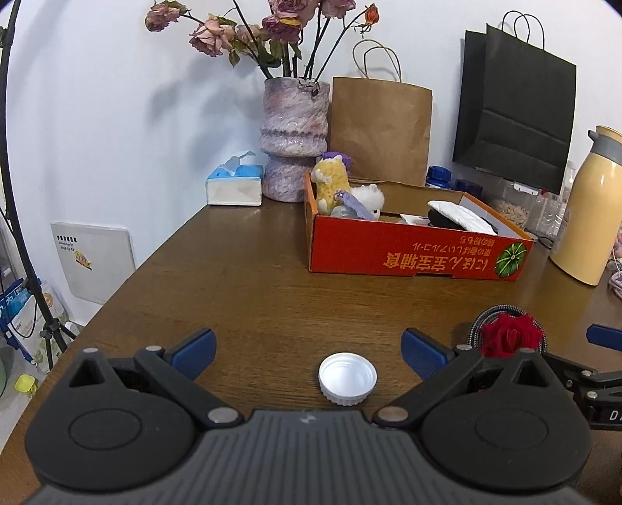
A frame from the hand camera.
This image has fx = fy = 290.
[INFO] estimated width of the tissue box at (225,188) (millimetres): 61
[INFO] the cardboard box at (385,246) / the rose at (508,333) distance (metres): 0.169
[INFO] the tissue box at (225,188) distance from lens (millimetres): 494
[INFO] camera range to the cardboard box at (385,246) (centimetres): 31.7
